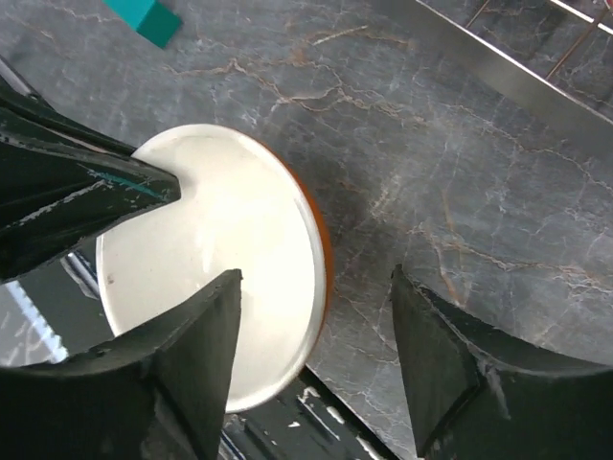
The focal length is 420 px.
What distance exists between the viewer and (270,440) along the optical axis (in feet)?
0.75

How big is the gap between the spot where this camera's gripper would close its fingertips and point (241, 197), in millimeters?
66

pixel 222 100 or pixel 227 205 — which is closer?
pixel 227 205

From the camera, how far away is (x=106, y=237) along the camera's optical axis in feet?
0.65

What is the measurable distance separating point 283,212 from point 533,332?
0.412ft

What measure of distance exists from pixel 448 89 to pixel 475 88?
13 millimetres

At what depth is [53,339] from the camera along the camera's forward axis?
0.30 metres

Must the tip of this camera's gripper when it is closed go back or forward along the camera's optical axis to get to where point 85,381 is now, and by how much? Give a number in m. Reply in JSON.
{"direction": "back", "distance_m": 0.096}

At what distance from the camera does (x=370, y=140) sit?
0.23 m

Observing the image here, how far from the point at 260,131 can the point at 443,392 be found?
200 millimetres

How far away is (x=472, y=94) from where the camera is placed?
0.675 ft

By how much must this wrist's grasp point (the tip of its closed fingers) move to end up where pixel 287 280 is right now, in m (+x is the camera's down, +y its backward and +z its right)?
(0.005, -0.037, -0.012)

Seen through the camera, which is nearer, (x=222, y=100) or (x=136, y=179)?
(x=136, y=179)

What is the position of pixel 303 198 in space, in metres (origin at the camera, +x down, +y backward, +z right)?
(-0.011, -0.146, -0.001)

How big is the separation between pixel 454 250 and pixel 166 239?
0.14 metres

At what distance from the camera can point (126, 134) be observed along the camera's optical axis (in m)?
0.30

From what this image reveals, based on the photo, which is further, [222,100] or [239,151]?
[222,100]

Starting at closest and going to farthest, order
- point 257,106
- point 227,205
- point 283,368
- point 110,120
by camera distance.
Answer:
point 283,368 → point 227,205 → point 257,106 → point 110,120

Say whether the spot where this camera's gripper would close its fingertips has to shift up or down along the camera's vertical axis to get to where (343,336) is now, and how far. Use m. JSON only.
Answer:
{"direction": "down", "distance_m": 0.040}

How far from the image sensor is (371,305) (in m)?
0.21

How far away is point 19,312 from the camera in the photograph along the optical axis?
1.055ft

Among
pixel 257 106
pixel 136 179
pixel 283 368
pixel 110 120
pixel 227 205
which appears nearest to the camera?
pixel 283 368

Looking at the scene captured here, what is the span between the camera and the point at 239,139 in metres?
0.16

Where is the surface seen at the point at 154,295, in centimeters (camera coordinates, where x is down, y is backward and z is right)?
(3.3, -20.8, -7.5)

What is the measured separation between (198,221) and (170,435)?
0.14 metres

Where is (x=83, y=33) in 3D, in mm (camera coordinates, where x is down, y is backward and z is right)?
(-157, -334, -177)

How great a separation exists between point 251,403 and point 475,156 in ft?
0.50
